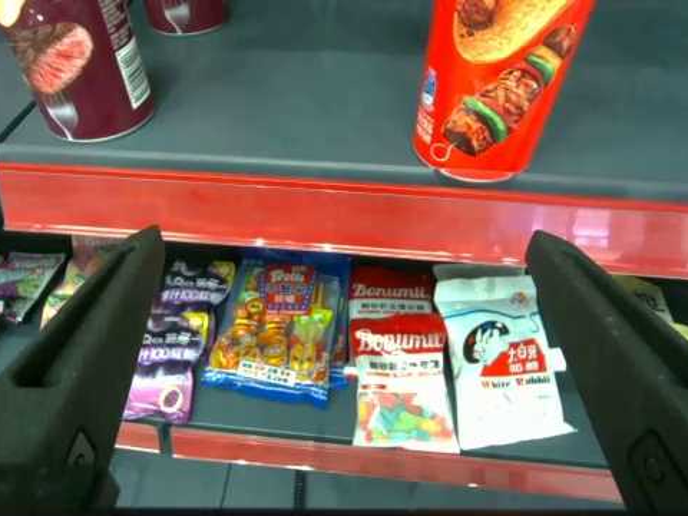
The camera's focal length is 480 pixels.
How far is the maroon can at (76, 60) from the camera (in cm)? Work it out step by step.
True size: about 6.2 cm
Endpoints: (24, 76), (135, 44)
Size in the image = sqrt((135 - 24)^2 + (76 - 44)^2) = 116 px
Depth = focal length * true size / size in the image = 480 * 6.2 / 116 = 25.7 cm
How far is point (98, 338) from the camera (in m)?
0.089
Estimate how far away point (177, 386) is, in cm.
59.2
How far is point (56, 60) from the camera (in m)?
0.244
